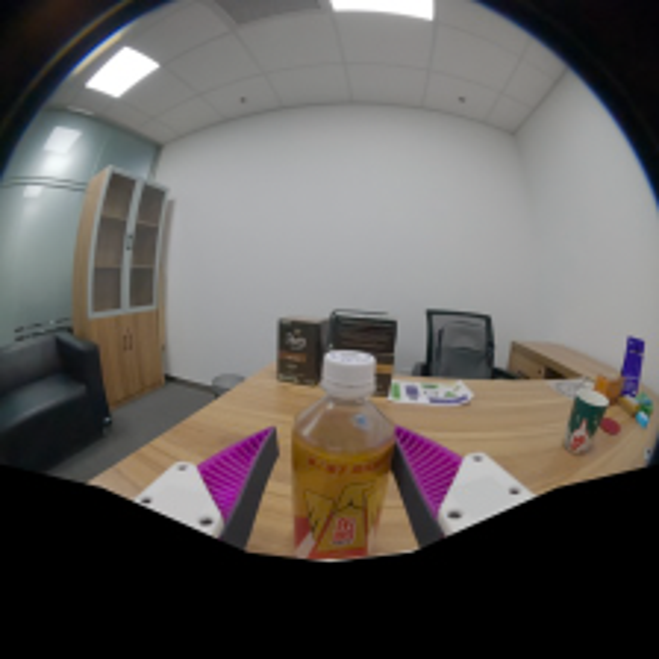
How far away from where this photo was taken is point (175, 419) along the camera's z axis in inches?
60.42

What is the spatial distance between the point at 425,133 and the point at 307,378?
2.007 metres

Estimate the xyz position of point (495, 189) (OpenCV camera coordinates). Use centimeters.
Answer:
(125.7, -105.7, 143.4)

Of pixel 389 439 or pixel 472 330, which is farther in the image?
pixel 472 330

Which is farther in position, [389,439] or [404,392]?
[404,392]

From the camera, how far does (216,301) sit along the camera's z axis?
1.881m

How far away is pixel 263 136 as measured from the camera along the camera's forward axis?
5.361 feet

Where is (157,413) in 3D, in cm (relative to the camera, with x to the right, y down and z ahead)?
(-133.1, 65.3, 155.2)

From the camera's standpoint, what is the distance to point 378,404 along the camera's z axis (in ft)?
1.591

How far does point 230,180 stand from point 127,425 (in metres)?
2.040

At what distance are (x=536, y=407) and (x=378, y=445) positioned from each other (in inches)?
21.58

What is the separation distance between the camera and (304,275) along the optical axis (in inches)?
68.63

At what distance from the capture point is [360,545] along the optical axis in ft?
0.410

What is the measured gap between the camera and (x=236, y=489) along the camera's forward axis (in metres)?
0.080

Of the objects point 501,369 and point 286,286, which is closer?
point 501,369

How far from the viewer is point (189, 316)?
1.942m

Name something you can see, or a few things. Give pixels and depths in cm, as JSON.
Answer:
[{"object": "white cap", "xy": [348, 372], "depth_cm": 12.3}]

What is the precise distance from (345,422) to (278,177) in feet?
6.528
